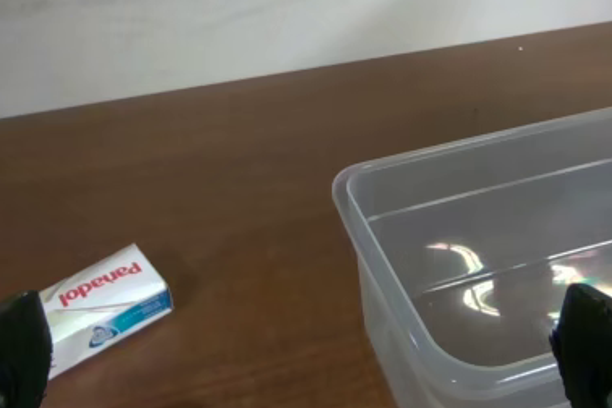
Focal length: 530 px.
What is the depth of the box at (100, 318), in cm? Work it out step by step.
Real size ~ 4.6 cm
Edge pixels: (77, 274), (114, 342)
Apparent size = sqrt((114 - 77)**2 + (342 - 274)**2) = 77 px
Distance from the camera = focal length * real size / apparent size = 530 * 4.6 / 77 = 31.7 cm
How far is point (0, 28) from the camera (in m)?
0.55
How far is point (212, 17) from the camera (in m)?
0.58
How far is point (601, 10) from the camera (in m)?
0.68
